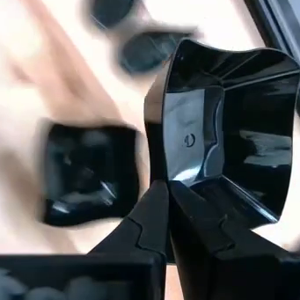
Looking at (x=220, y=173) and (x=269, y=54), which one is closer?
(x=269, y=54)

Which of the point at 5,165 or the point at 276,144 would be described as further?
the point at 5,165

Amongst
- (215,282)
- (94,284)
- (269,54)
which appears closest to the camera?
(94,284)

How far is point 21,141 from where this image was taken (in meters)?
0.256

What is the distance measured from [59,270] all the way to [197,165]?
0.131m

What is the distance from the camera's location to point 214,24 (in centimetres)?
33.4

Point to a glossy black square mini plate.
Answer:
[232,132]

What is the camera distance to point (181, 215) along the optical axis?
3.31 inches

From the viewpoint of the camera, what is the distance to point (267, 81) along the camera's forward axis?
15.5 centimetres

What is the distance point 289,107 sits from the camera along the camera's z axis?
15.3 cm

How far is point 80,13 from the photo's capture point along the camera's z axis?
27.9 cm

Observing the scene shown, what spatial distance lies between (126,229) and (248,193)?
11.3 cm

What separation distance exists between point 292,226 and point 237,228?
0.343 meters

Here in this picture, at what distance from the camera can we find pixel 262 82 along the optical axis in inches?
6.12

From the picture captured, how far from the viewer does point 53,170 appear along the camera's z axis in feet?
0.867

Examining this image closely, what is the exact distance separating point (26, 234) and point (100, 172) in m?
0.087

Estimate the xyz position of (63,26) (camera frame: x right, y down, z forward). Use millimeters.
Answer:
(-83, -120, 273)

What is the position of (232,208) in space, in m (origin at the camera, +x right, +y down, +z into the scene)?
(0.043, 0.031, 0.151)
